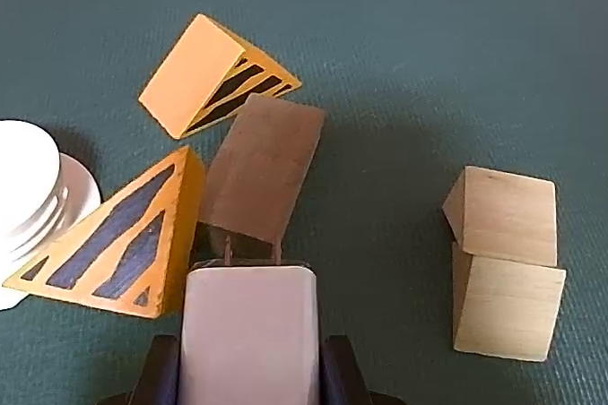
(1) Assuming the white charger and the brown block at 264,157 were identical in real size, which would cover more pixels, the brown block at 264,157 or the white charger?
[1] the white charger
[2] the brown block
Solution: [1] the white charger
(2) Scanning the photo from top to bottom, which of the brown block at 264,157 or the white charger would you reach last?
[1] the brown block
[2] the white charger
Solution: [2] the white charger
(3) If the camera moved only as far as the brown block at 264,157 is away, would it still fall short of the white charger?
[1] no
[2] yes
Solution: [1] no
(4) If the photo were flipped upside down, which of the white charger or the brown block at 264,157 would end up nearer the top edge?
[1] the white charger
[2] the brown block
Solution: [1] the white charger
